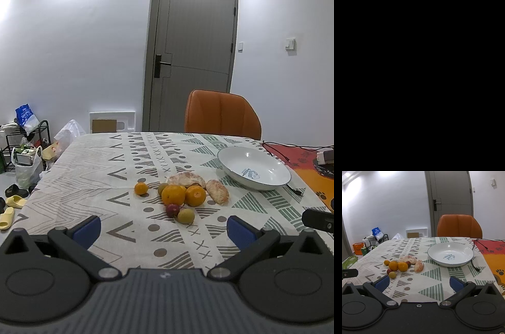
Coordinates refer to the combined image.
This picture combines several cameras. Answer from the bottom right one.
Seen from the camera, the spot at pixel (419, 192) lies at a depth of 5.1 ft.
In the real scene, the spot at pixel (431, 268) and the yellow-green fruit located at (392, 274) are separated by 0.5 ft, point to point.
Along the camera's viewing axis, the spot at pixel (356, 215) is 6.2 ft out.
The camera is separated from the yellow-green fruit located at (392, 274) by 1.0 ft.
